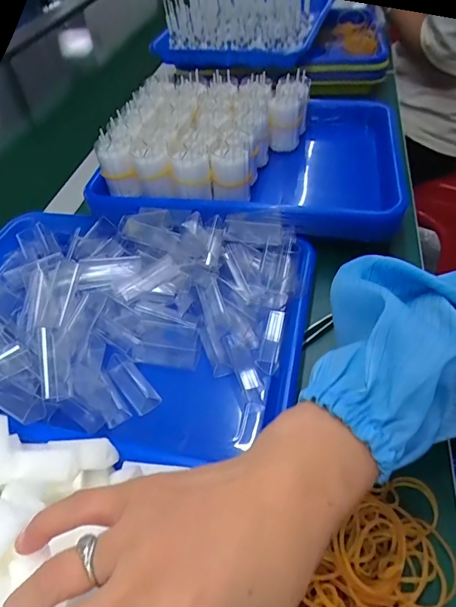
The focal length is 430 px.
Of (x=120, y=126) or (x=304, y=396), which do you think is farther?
(x=120, y=126)

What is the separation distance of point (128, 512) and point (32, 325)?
21.9 cm

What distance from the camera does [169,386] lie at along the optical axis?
1.114ft

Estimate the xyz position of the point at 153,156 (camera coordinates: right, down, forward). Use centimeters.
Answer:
(-7.6, -15.1, 43.9)

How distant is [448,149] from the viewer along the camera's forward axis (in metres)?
1.019

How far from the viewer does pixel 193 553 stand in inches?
6.74

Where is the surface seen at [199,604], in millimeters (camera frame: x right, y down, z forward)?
(-11, 113, 161)

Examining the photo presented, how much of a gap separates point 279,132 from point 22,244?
0.326 m

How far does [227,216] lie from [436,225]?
93.9 centimetres

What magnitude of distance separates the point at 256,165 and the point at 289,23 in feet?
1.206

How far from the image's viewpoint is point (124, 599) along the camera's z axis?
0.164 meters

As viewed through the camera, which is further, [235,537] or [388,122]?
[388,122]

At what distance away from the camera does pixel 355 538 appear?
237 millimetres

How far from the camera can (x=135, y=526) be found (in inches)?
7.19

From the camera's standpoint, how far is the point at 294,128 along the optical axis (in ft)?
1.733

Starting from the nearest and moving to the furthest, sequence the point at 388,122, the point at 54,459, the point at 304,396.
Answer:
the point at 304,396, the point at 54,459, the point at 388,122

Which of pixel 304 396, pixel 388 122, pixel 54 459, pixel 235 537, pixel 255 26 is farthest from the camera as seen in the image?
pixel 255 26

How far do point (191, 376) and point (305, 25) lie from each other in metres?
0.647

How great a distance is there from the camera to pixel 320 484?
0.192 m

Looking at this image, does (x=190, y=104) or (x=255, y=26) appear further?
(x=255, y=26)

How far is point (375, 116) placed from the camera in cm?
58.2

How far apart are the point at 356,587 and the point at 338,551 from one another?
18 mm

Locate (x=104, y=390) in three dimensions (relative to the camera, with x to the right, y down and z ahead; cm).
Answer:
(-9.4, 6.7, 32.8)
